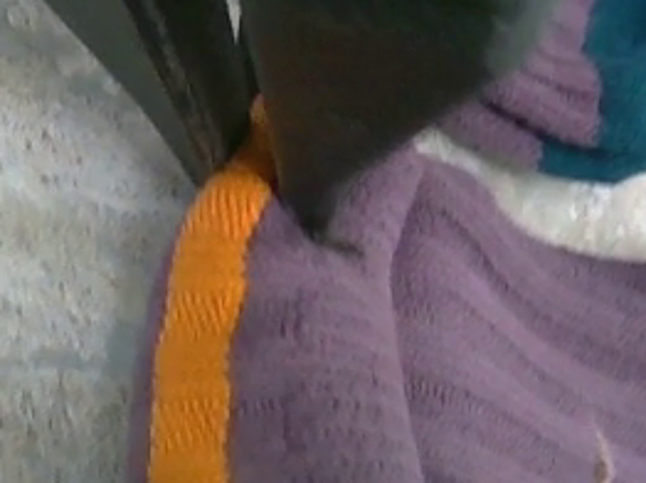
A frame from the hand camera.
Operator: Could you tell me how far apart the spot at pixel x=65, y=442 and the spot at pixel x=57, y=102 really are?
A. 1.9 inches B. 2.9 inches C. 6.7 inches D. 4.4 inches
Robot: A. 1.9 inches
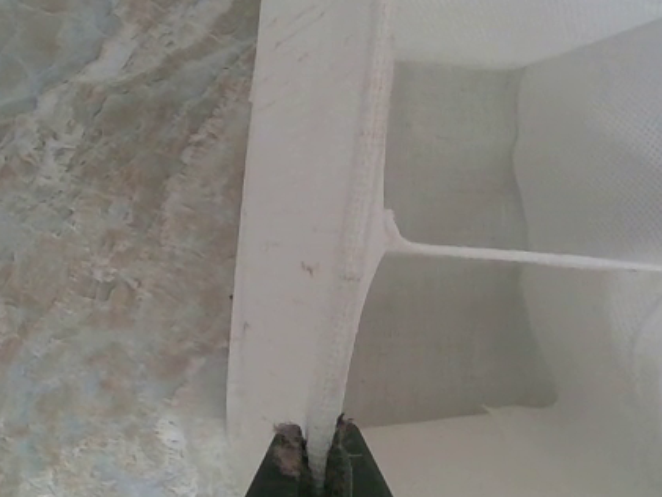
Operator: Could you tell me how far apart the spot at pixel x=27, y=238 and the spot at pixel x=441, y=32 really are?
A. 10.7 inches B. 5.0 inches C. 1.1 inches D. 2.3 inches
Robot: B. 5.0 inches
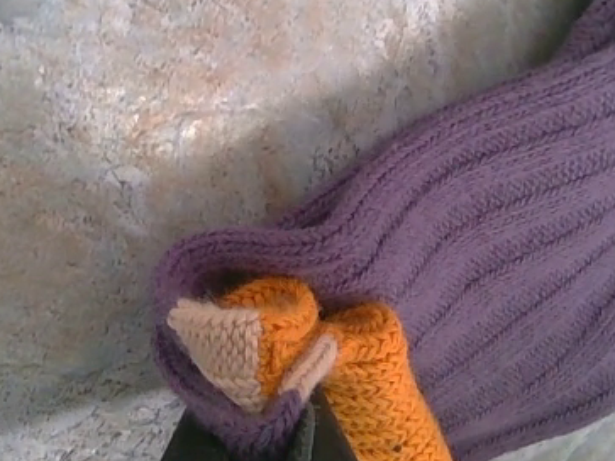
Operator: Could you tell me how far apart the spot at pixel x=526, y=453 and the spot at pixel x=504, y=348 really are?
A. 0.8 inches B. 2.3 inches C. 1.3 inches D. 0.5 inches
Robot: B. 2.3 inches
